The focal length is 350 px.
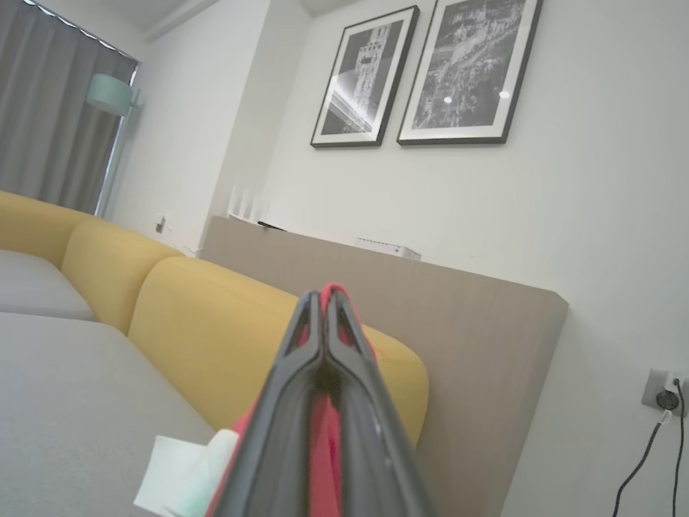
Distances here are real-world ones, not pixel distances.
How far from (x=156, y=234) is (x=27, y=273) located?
2.180 ft

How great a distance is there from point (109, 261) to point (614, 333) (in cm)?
189.7

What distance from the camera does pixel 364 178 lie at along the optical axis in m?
1.509

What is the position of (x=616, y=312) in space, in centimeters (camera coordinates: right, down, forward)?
(68.7, 13.8, 90.6)

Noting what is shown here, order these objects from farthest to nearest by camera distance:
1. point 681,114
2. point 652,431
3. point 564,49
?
1. point 564,49
2. point 681,114
3. point 652,431

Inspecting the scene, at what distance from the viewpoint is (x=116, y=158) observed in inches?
109.94

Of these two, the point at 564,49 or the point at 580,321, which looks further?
the point at 564,49

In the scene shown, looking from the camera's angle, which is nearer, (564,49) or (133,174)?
(564,49)

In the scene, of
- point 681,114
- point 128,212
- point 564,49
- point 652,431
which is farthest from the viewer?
point 128,212

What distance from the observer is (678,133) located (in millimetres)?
921

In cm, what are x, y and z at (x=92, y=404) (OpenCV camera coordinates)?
(-53.5, 31.0, 68.5)

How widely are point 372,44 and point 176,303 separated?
1.397m

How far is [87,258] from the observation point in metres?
1.747

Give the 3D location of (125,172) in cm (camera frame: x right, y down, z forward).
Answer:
(-168.1, -66.2, 259.0)

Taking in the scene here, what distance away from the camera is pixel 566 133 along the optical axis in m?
1.079

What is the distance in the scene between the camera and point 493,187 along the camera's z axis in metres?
1.171

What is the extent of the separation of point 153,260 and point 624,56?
1727 millimetres

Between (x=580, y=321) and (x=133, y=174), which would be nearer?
(x=580, y=321)

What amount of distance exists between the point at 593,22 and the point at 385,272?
39.41 inches

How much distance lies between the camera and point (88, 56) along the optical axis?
8.799 feet

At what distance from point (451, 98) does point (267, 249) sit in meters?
0.890

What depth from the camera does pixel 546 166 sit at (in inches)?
42.96

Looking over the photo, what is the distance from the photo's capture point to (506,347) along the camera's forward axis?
80.6 cm
